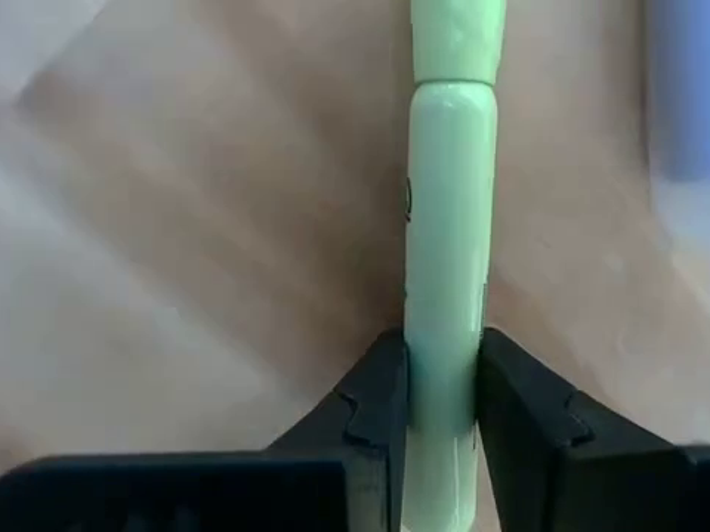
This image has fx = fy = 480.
Point column 611, row 512 is at a depth of five centimetres.
Point column 357, row 350 is at a depth of eleven centimetres.
The range from the camera to point column 33, row 246 is ten centimetres.
